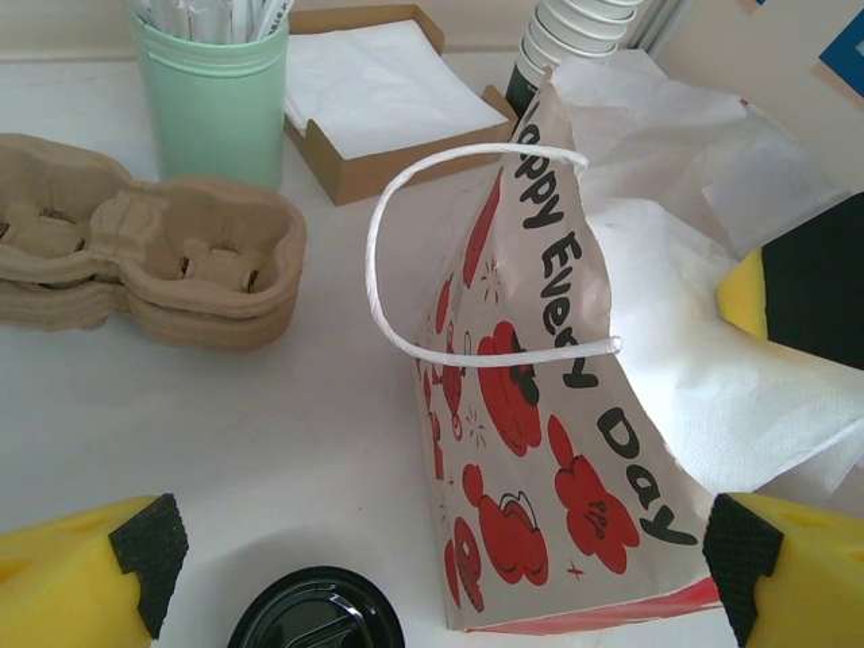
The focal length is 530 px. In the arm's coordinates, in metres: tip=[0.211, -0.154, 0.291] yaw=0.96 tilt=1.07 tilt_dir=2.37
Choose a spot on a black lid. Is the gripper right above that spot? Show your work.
Black lid: at (319, 606)
Where the gripper would land: (322, 628)
Gap right in the picture ~ -0.002 m
Gap up in the picture ~ 0.010 m
Picture right, in the arm's axes = (cos(yaw), sin(yaw)) = (cos(0.96), sin(0.96)) = (0.574, 0.819)
Picture up, in the arm's axes = (-sin(yaw), cos(yaw)) = (-0.819, 0.574)
Move = gap right * picture right + gap up * picture up = -0.002 * (0.574, 0.819) + 0.010 * (-0.819, 0.574) = (-0.009, 0.004) m
Target = tip + move = (0.211, -0.154) + (-0.009, 0.004) = (0.202, -0.150) m
Length of the move = sqrt((-0.009)**2 + 0.004**2) = 0.010 m
Lined up (within 0.02 m)? 0.010 < 0.02, so yes
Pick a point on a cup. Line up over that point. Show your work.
Cup: at (213, 95)
Where the gripper would land: (322, 628)
Gap right in the picture ~ -0.116 m
Gap up in the picture ~ 0.313 m
Picture right, in the arm's axes = (cos(yaw), sin(yaw)) = (cos(0.96), sin(0.96)) = (0.574, 0.819)
Picture up, in the arm's axes = (-sin(yaw), cos(yaw)) = (-0.819, 0.574)
Move = gap right * picture right + gap up * picture up = -0.116 * (0.574, 0.819) + 0.313 * (-0.819, 0.574) = (-0.323, 0.085) m
Target = tip + move = (0.211, -0.154) + (-0.323, 0.085) = (-0.112, -0.069) m
Length of the move = sqrt((-0.323)**2 + 0.085**2) = 0.334 m
Lined up to begin with (within 0.02 m)? 0.334 >= 0.02, so no
